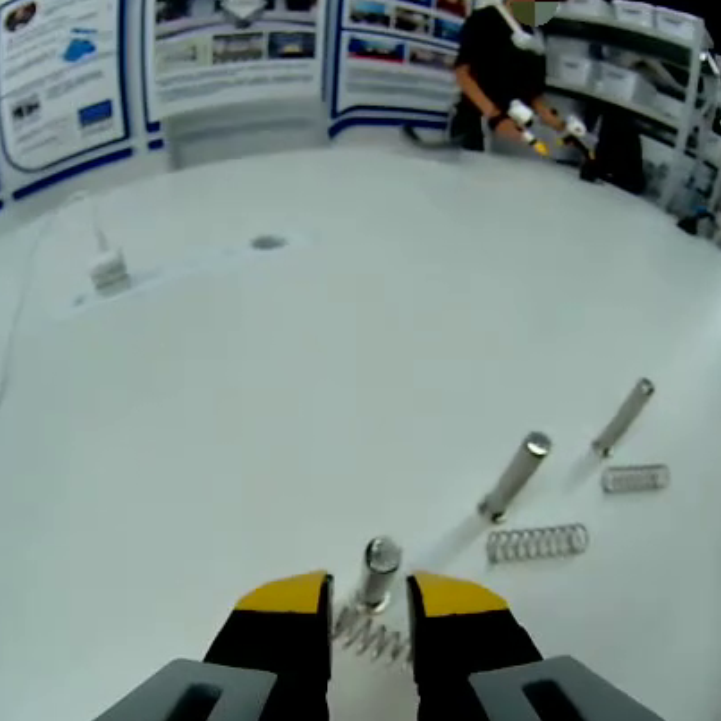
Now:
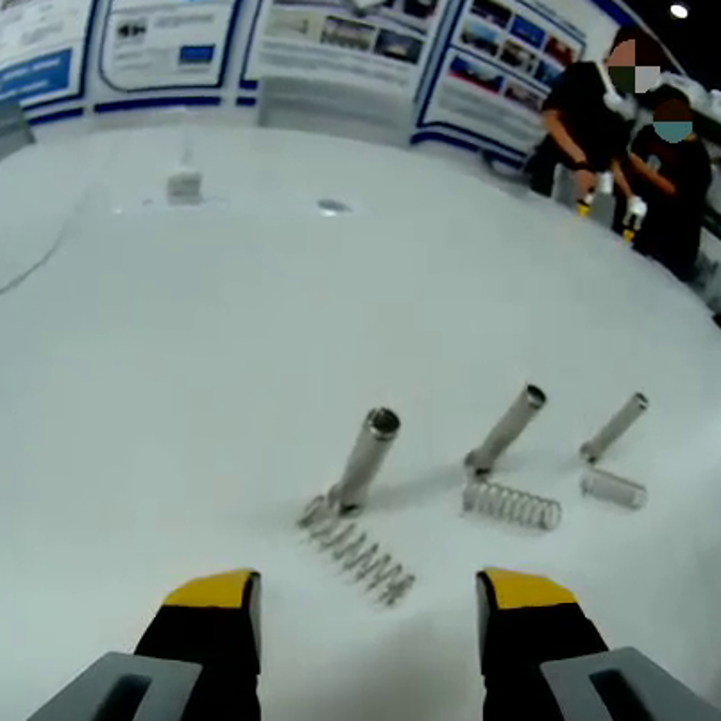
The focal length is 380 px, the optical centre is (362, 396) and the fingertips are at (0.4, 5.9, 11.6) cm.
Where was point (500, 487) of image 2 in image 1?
[520, 531]
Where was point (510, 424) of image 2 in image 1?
[518, 473]
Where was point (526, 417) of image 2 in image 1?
[533, 465]
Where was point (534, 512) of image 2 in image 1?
[560, 542]
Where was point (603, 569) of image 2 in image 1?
[636, 569]
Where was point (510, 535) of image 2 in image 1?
[541, 572]
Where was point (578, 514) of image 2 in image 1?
[604, 518]
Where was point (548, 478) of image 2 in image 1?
[566, 493]
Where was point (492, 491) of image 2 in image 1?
[514, 537]
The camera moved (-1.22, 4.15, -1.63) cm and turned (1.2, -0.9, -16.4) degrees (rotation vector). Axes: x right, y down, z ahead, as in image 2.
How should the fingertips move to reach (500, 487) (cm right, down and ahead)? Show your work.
In image 1: (520, 531)
Lens distortion: too large to triangulate
Estimated depth ≈ 17.3 cm
Right of the camera ≈ 6.7 cm
Down from the camera ≈ 4.4 cm
Offset = (right, down, depth) - fingertips = (6.7, 4.4, 17.3) - (0.4, 5.9, 11.6) = (6.3, -1.5, 5.7) cm
Between the fingers? no
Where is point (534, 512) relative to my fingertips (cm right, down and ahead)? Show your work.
In image 1: (560, 542)
Lens distortion: too large to triangulate
Estimated depth ≈ 17.0 cm
Right of the camera ≈ 8.6 cm
Down from the camera ≈ 5.8 cm
Offset = (right, down, depth) - fingertips = (8.6, 5.8, 17.0) - (0.4, 5.9, 11.6) = (8.2, -0.1, 5.4) cm
Between the fingers? no
